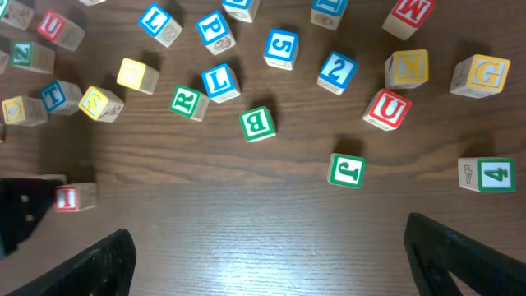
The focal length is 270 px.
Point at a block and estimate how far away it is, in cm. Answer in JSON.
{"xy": [389, 106], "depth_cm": 25.4}
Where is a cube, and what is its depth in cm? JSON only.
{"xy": [340, 67], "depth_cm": 26.2}
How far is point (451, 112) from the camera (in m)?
0.273
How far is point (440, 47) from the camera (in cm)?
27.6
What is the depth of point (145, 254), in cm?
32.5
